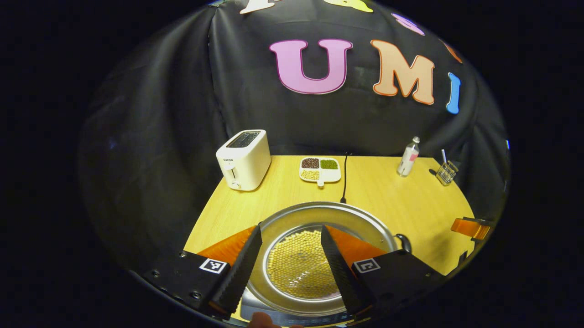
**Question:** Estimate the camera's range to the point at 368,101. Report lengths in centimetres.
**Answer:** 49.4 centimetres

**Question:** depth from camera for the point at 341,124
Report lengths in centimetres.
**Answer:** 59.5 centimetres

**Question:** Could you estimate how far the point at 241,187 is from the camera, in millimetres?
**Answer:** 463 millimetres

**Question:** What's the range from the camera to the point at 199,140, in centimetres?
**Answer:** 49.0 centimetres

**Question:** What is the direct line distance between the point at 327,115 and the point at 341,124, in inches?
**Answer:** 3.0 inches

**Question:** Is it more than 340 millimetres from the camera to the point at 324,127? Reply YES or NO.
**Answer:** YES

